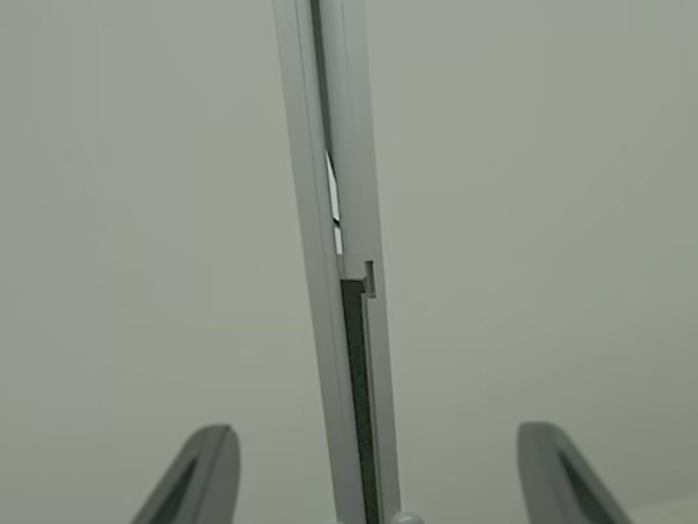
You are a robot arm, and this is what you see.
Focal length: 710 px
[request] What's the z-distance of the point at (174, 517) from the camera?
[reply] Estimated at 8.3 cm.
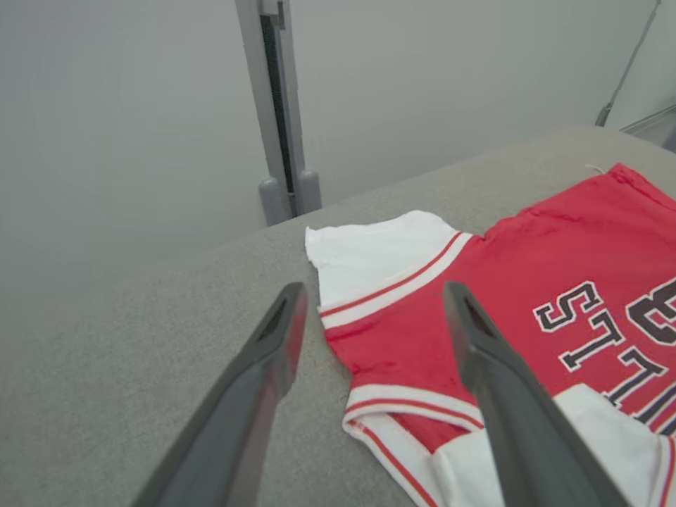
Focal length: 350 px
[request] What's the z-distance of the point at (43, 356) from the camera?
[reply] Estimated at 25.3 cm.
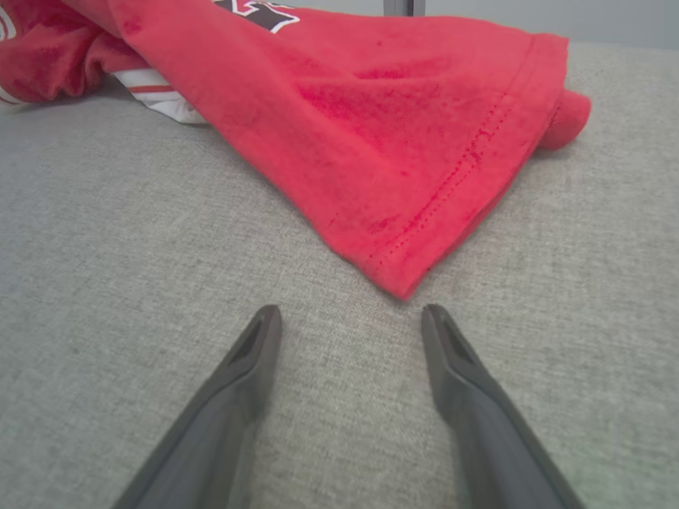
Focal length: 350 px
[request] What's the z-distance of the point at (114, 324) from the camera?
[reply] Estimated at 10.8 cm.
